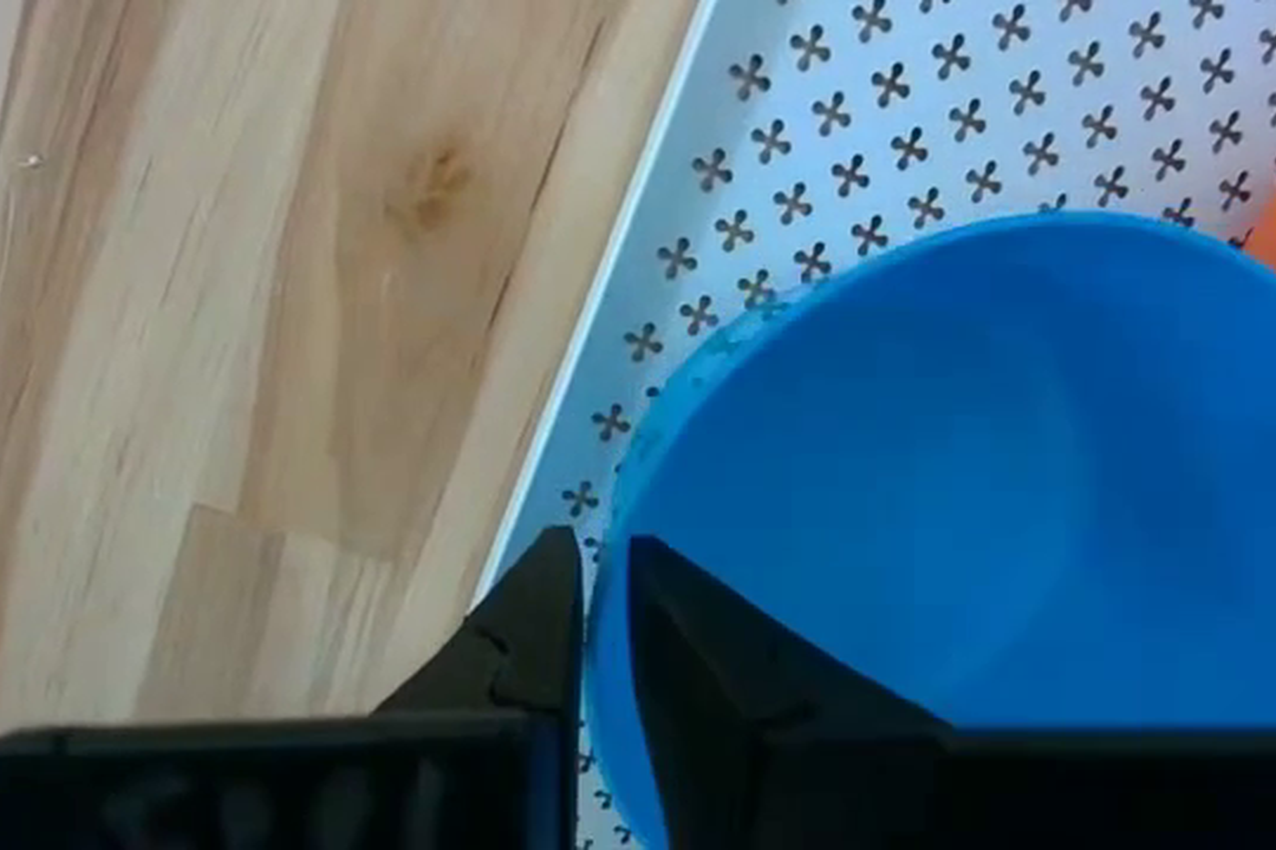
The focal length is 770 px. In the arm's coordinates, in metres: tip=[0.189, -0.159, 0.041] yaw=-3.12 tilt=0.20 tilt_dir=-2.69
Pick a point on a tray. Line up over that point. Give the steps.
Tray: pixel (875, 121)
Where the gripper would land: (560, 482)
Error right in the image ≈ 0.055 m
Error up in the image ≈ 0.064 m
Image right, in the arm's axes = (cos(yaw), sin(yaw)) = (cos(-3.12), sin(-3.12)) = (-1.000, -0.022)
Image up, in the arm's axes = (-sin(yaw), cos(yaw)) = (0.022, -1.000)
Move = error right × image right + error up × image up = 0.055 × (-1.000, -0.022) + 0.064 × (0.022, -1.000) = (-0.054, -0.065) m
Target = tip + move = (0.189, -0.159) + (-0.054, -0.065) = (0.135, -0.224) m
Length of the move = √((-0.054)² + (-0.065)²) = 0.085 m
Lined up to begin with (within 0.02 m)? 0.085 ≥ 0.02, so no
